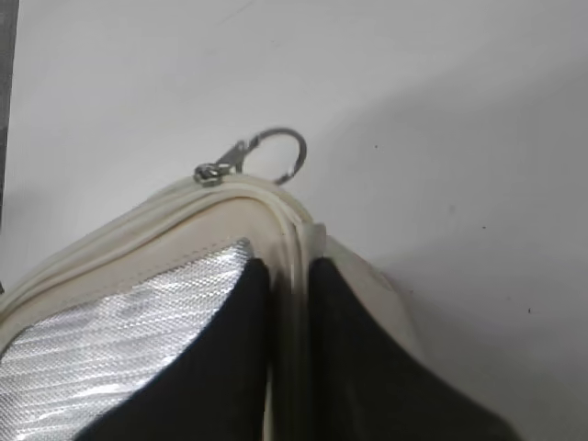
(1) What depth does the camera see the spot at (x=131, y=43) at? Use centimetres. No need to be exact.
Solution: Close to 38 centimetres.
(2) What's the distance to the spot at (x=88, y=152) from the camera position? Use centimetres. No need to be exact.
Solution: Somewhere near 35 centimetres.
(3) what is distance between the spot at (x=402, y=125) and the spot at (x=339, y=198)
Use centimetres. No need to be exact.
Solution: About 5 centimetres, straight-line.
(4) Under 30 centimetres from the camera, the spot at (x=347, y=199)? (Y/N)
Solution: Y
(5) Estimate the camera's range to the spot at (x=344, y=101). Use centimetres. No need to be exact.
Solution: 26 centimetres, roughly.
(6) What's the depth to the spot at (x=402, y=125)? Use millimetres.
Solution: Roughly 238 millimetres from the viewpoint.
